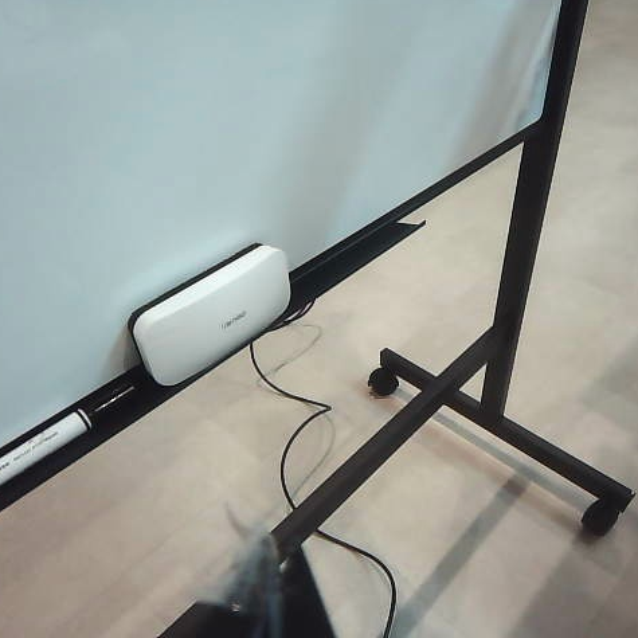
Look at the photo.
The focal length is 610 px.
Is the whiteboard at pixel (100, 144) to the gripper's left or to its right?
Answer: left
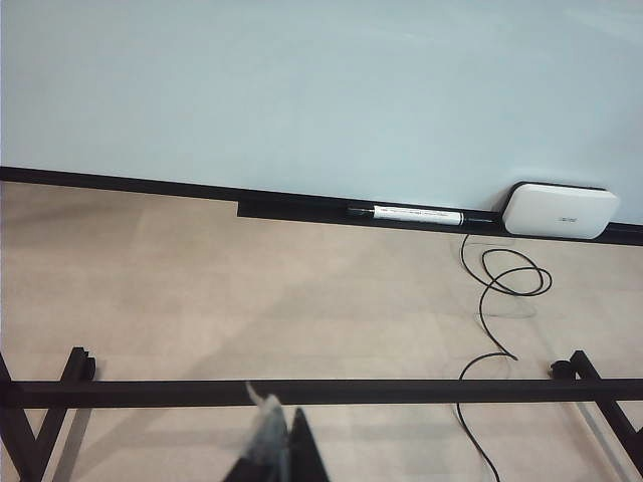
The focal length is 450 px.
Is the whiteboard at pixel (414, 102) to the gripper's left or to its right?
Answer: right
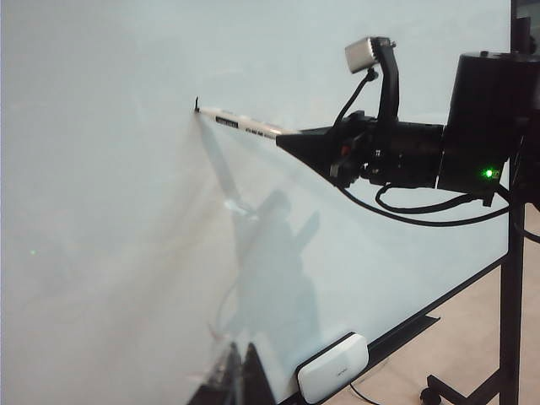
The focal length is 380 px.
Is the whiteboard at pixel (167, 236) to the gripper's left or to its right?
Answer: left
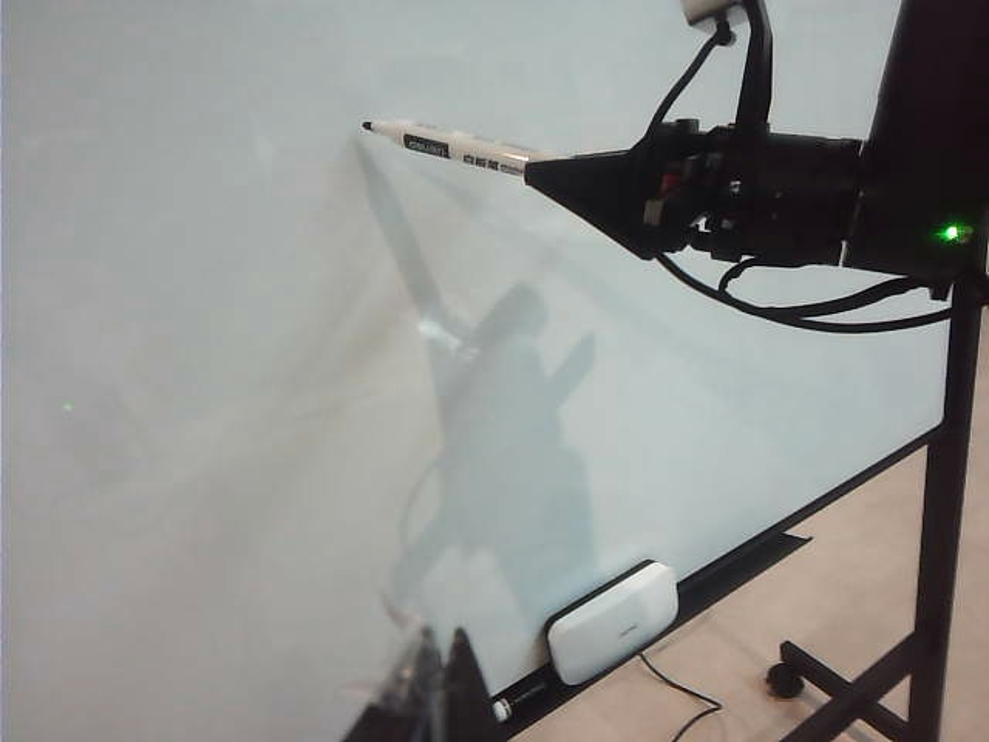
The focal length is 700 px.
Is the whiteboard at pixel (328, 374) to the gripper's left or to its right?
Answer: left
